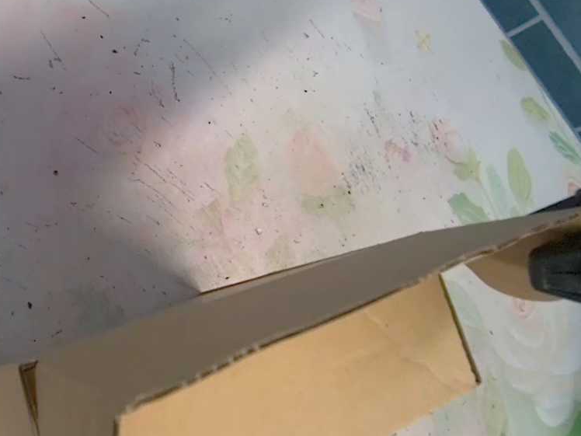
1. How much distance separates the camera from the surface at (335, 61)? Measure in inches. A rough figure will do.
It's 18 inches away.
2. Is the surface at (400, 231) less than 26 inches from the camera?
Yes
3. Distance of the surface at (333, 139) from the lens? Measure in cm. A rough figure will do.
Looks like 43 centimeters.
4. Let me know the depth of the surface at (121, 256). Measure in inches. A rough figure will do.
Depth: 12 inches.
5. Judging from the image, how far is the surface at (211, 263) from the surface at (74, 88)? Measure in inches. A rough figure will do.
5 inches
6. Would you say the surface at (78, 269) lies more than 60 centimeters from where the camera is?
No
